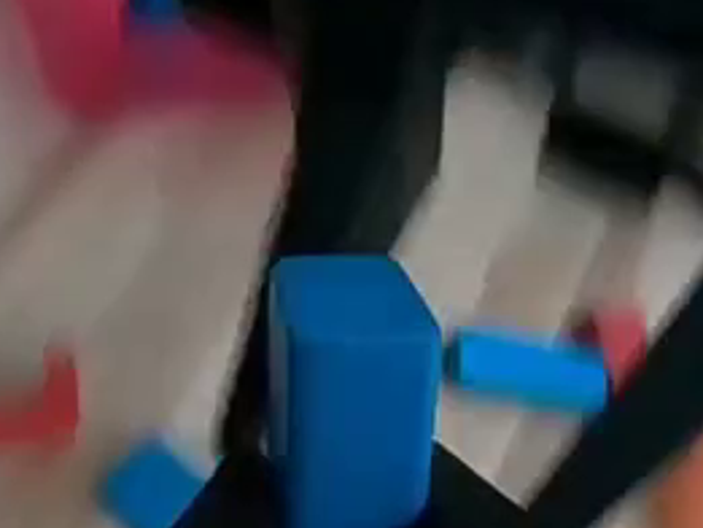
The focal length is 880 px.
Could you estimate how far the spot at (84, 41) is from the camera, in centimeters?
About 33.9 cm.
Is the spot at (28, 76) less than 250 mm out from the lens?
no
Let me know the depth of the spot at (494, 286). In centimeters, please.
I'd say 43.2 cm.
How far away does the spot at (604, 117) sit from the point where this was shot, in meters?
Around 0.150 m.
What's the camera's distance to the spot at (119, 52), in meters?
The spot at (119, 52) sits about 0.341 m away.
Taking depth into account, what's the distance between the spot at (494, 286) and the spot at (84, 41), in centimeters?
Straight line: 21.9 cm.
